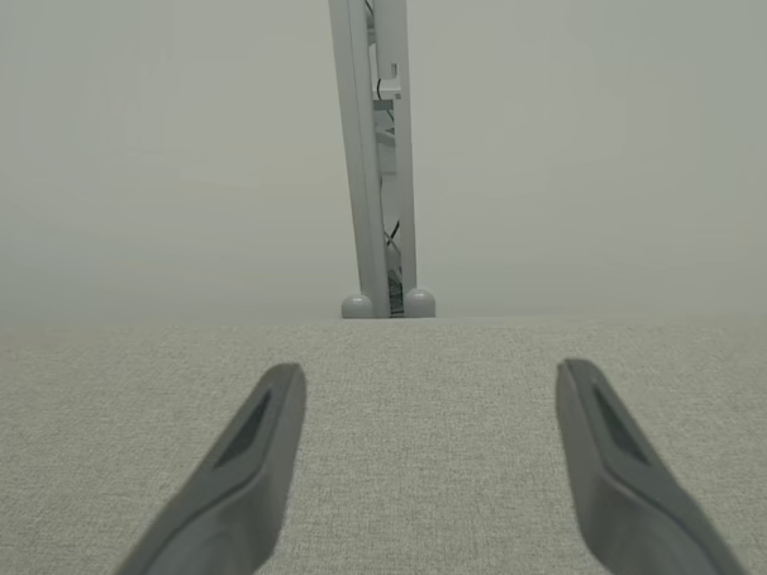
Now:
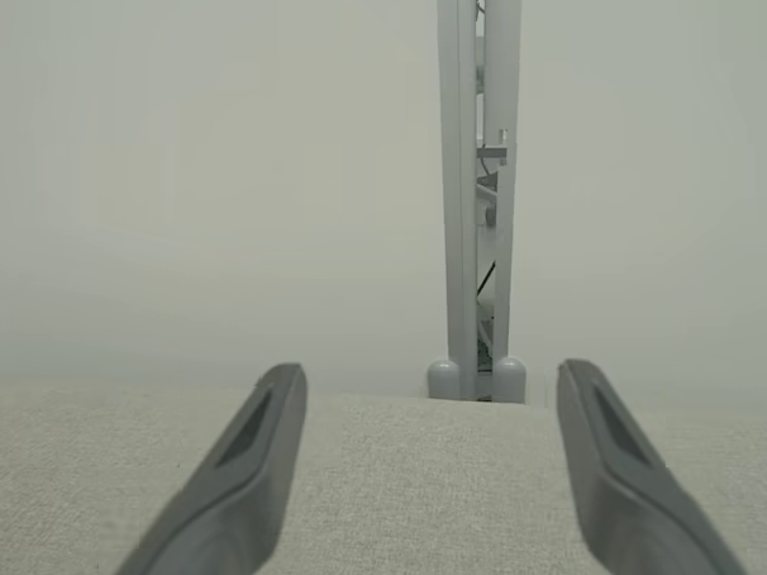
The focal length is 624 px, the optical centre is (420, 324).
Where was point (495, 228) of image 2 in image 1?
[397, 173]
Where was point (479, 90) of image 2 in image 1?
[370, 39]
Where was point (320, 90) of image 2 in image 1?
[215, 36]
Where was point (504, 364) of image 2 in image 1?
[414, 295]
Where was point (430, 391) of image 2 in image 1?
[344, 333]
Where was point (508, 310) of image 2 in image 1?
[414, 248]
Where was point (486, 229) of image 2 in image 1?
[389, 177]
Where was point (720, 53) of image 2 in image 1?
out of view
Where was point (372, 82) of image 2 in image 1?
[267, 27]
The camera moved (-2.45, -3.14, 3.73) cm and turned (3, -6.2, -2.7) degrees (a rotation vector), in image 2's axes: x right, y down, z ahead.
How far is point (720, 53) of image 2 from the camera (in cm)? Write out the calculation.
In image 1: out of view, so can't triangulate
Depth by eye ≈ 55.9 cm
